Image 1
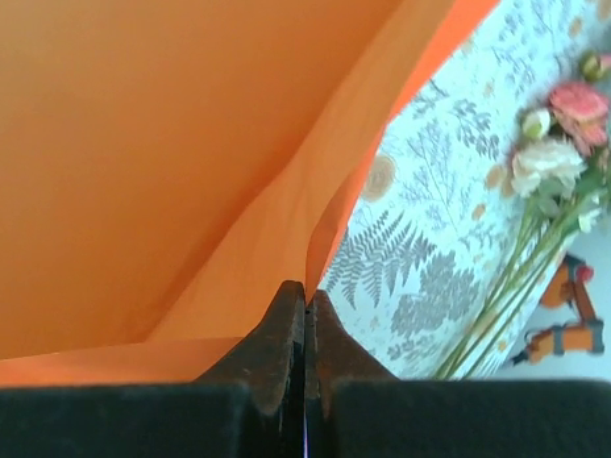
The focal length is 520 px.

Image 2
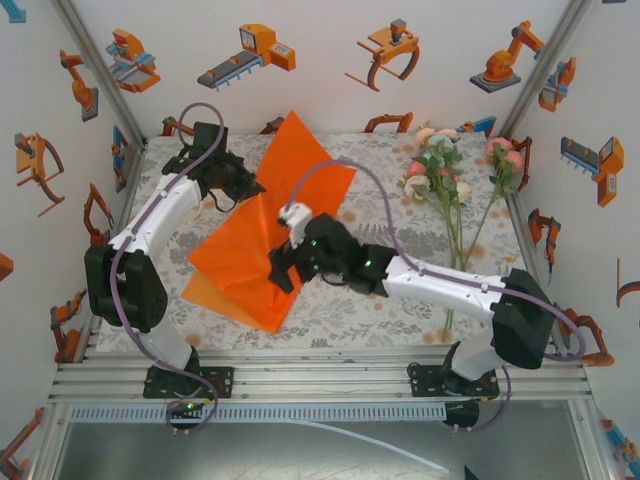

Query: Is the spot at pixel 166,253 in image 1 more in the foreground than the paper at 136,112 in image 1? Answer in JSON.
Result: {"estimate": false}
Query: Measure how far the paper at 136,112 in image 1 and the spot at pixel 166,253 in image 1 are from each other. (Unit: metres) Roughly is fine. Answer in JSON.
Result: {"estimate_m": 0.09}
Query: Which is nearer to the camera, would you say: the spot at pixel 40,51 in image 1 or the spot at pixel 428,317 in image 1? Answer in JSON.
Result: {"estimate": "spot at pixel 40,51 in image 1"}
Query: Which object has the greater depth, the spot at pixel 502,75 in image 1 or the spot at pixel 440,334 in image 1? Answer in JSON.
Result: {"estimate": "spot at pixel 440,334 in image 1"}
